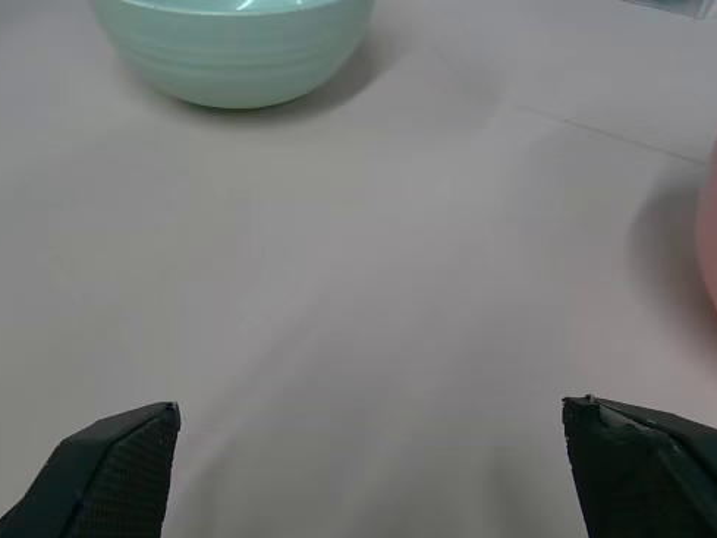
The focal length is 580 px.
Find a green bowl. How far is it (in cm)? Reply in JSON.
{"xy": [233, 44], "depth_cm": 21.6}
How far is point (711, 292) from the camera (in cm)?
18.6
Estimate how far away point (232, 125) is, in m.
0.262
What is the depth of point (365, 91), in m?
0.288
